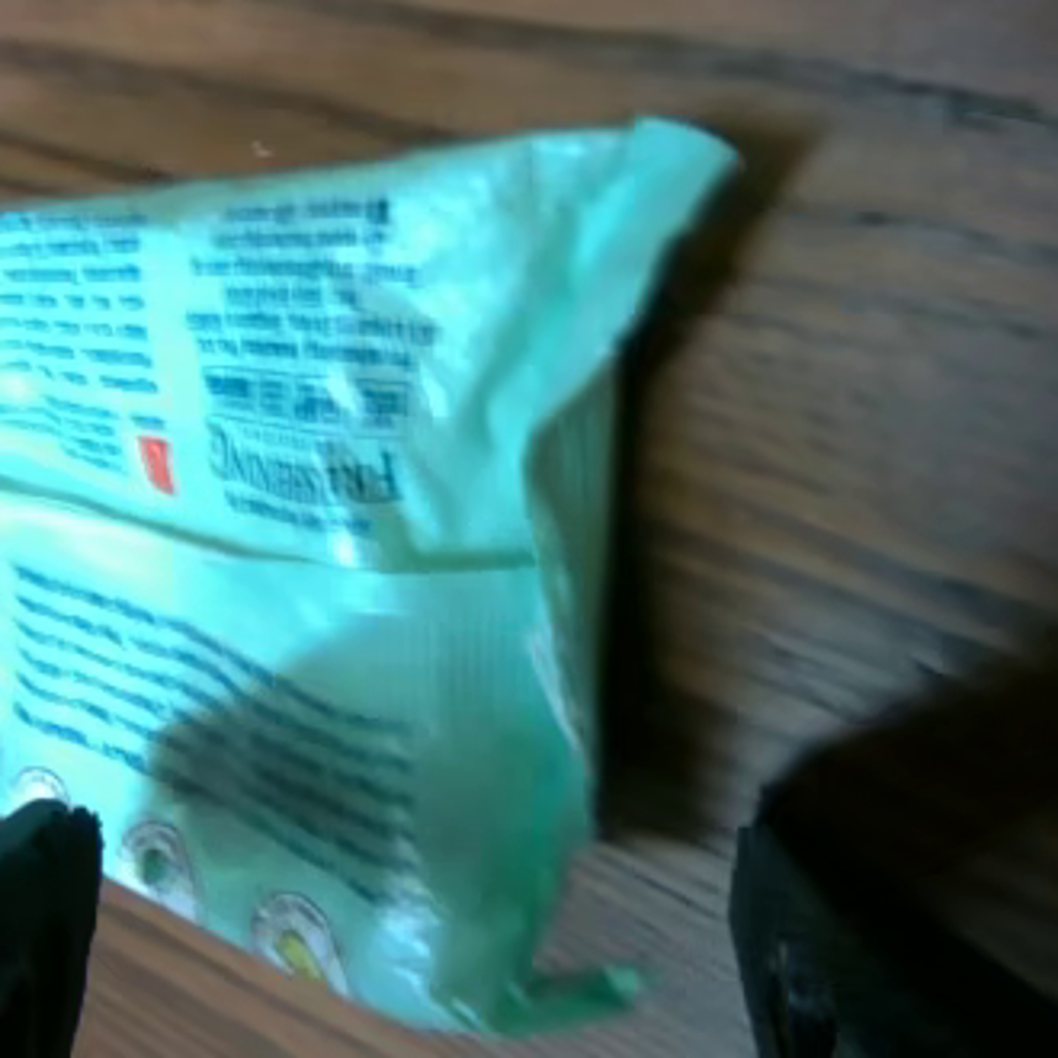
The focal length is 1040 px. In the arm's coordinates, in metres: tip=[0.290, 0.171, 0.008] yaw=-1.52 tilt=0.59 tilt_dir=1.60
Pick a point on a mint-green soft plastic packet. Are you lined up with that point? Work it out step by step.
Mint-green soft plastic packet: at (219, 405)
Spot straight below the gripper: (418, 858)
Gap right in the picture ≈ -0.024 m
Gap up in the picture ≈ 0.038 m
Picture right, in the arm's axes = (cos(yaw), sin(yaw)) = (cos(-1.52), sin(-1.52)) = (0.051, -0.999)
Picture up, in the arm's axes = (-sin(yaw), cos(yaw)) = (0.999, 0.051)
Move = gap right × picture right + gap up × picture up = -0.024 × (0.051, -0.999) + 0.038 × (0.999, 0.051) = (0.037, 0.026) m
Goal = tip + move = (0.290, 0.171) + (0.037, 0.026) = (0.327, 0.197) m
Length of the move = √(0.037² + 0.026²) = 0.045 m
Lined up (within 0.02 m)? 0.045 ≥ 0.02, so no
